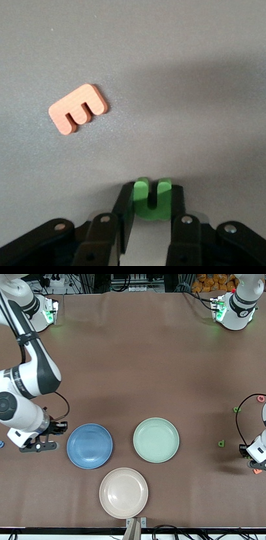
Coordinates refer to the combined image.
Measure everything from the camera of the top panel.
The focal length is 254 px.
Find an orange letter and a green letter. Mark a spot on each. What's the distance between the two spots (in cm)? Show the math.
Orange letter: pixel (78, 108), depth: about 15.2 cm
Green letter: pixel (152, 198), depth: about 15.9 cm
Difference across the image: about 7.2 cm
Depth difference = 15.9 - 15.2 = 0.7 cm
Straight-line distance = sqrt(difference across the image^2 + depth difference^2) = sqrt(7.2^2 + 0.7^2) = 7.2 cm
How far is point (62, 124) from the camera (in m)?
0.153
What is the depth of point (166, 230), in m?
0.160
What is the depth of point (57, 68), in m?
0.158
